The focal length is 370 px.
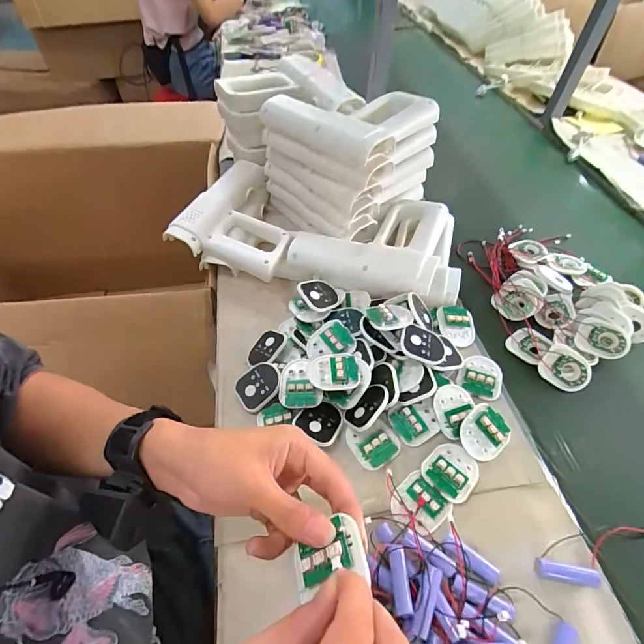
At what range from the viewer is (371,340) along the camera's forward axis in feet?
1.496

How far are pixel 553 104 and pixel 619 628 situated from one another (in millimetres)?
952

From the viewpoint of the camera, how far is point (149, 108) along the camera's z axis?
93.0 cm

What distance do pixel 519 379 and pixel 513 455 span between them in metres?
0.138

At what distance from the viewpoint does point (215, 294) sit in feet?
1.873

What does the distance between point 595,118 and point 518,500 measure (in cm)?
93.7

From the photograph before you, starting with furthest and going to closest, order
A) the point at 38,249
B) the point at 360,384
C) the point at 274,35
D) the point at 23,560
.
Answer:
the point at 274,35, the point at 38,249, the point at 360,384, the point at 23,560

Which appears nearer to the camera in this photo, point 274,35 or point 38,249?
point 38,249

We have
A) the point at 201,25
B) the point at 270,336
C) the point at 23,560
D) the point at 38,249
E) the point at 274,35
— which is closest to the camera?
the point at 23,560

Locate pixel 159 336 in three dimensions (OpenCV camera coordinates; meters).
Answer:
(-0.253, 0.022, 0.580)

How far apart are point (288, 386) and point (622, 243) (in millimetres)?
670

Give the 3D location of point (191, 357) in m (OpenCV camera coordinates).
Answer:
(-0.207, 0.056, 0.593)

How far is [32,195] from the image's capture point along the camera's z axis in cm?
93.9

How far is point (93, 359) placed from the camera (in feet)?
1.905

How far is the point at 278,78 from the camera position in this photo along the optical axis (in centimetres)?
63.3

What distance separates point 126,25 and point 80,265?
1234 millimetres

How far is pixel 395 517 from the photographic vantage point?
1.182 ft

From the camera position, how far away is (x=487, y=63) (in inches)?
42.10

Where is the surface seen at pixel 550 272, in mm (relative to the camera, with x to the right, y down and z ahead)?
(338, -73, 552)

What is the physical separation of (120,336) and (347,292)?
35.5 centimetres

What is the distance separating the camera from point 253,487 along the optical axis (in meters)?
0.237

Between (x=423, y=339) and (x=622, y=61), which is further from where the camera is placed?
(x=622, y=61)

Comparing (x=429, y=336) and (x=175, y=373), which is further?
(x=175, y=373)
